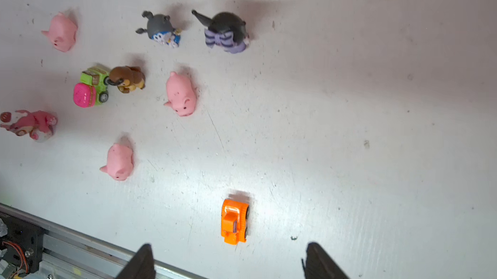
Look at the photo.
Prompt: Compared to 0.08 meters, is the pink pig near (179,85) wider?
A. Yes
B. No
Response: B.

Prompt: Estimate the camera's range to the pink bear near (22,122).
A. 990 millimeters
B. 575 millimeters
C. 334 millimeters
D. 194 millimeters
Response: C.

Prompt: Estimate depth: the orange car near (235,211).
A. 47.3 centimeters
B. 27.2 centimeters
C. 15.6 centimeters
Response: B.

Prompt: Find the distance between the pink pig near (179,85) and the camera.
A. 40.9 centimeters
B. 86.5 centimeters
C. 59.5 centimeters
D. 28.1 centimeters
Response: D.

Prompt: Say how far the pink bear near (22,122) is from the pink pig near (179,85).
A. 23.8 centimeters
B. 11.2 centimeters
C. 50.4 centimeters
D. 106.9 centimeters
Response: A.

